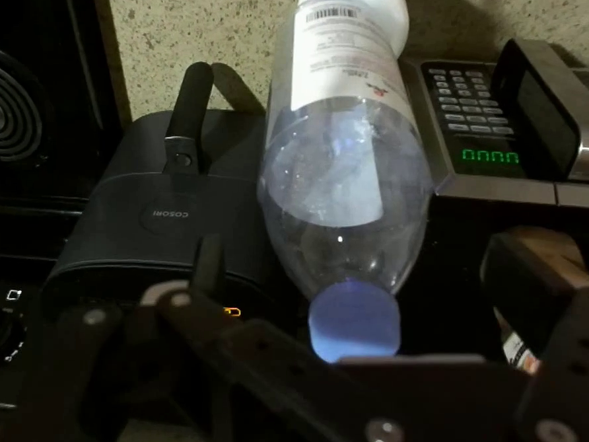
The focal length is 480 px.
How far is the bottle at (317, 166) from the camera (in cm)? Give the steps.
True size ≈ 7.2 cm
Endpoints: (260, 175), (422, 152)
Apparent size = √((422 - 260)² + (175 - 152)²) = 164 px
Distance from the camera = focal length · true size / apparent size = 480 · 7.2 / 164 = 21.1 cm
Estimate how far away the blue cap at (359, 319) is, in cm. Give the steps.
True size ≈ 3.1 cm
Endpoints: (309, 325), (399, 315)
Apparent size = √((399 - 309)² + (325 - 315)²) = 91 px
Distance from the camera = focal length · true size / apparent size = 480 · 3.1 / 91 = 16.4 cm
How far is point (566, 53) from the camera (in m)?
0.567
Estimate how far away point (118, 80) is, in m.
0.636
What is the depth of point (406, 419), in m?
0.072
